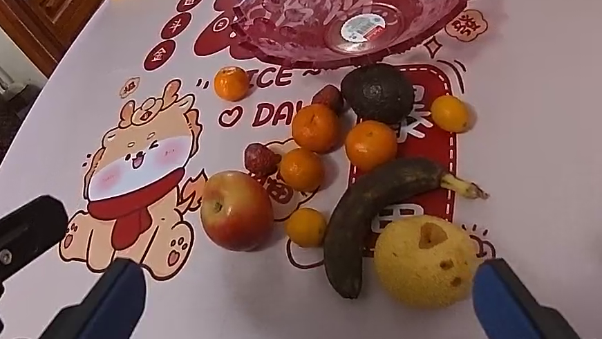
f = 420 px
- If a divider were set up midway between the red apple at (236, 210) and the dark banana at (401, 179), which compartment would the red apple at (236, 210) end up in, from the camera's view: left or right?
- left
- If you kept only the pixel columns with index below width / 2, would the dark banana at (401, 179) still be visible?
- no
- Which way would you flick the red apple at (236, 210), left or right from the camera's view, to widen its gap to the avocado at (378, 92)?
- left
